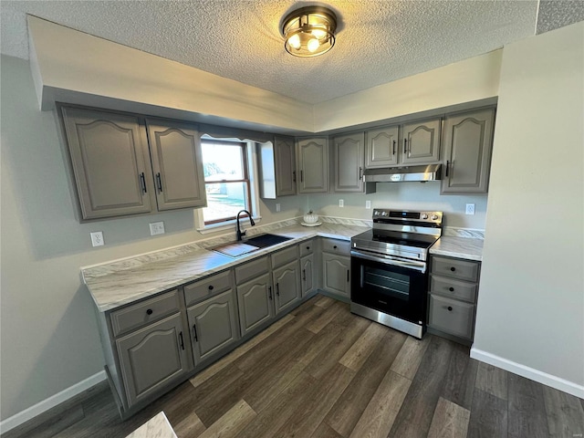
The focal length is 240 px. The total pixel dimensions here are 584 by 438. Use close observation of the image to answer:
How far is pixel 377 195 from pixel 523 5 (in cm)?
196

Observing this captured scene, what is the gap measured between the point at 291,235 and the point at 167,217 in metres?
1.33

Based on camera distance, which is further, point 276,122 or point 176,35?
point 276,122

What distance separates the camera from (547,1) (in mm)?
1269

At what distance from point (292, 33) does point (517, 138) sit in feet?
5.48

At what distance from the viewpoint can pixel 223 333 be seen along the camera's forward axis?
2.11m

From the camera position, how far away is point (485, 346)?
200cm

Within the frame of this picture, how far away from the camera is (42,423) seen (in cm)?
165

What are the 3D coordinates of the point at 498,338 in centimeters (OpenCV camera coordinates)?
(167, 96, 194)

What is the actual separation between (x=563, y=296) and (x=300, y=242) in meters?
2.12

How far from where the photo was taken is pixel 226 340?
2.14 meters

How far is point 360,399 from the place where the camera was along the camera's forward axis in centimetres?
173

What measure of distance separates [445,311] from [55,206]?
3.25 meters

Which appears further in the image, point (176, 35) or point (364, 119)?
point (364, 119)

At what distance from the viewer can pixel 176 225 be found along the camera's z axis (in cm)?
230

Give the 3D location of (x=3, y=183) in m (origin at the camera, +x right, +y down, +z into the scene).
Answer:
(-1.82, -0.22, 1.52)

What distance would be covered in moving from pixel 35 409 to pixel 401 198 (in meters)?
3.69

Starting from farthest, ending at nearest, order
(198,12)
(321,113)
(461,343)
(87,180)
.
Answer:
(321,113)
(461,343)
(87,180)
(198,12)

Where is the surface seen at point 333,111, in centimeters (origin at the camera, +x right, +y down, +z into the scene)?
(47, -122, 272)

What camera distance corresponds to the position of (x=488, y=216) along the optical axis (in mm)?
1857

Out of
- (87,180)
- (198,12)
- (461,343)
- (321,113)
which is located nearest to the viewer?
(198,12)

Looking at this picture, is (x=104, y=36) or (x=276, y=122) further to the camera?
(x=276, y=122)

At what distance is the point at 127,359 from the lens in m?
1.58
